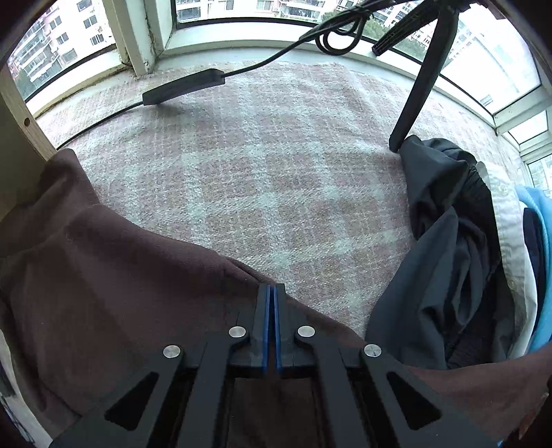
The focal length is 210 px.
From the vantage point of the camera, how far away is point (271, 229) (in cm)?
13.9

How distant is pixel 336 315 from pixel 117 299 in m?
0.14

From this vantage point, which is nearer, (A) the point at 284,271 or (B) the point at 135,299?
(B) the point at 135,299

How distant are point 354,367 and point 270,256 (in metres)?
0.09

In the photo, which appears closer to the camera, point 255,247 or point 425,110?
point 255,247

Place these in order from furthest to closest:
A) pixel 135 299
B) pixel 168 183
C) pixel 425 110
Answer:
pixel 425 110, pixel 168 183, pixel 135 299

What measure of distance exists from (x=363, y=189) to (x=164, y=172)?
0.15 m

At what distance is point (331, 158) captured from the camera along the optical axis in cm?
15.5

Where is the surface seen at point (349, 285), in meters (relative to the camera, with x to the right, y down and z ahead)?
(0.055, 0.038, 0.142)

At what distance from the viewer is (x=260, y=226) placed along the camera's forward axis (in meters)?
0.14

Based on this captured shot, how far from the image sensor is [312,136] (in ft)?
0.51

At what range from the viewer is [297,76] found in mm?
166

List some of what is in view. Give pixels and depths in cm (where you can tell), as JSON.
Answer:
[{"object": "brown garment", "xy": [121, 293], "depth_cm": 9.9}, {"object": "checked pink-and-white cloth", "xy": [276, 179], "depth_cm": 14.5}, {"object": "dark grey garment", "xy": [445, 248]}]

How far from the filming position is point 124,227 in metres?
0.11

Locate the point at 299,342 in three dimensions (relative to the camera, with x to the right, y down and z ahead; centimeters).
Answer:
(1.0, 3.8, 6.8)

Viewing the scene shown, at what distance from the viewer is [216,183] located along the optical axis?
0.14 m

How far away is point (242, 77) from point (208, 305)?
0.613 ft

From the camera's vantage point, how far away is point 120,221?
10.7 cm
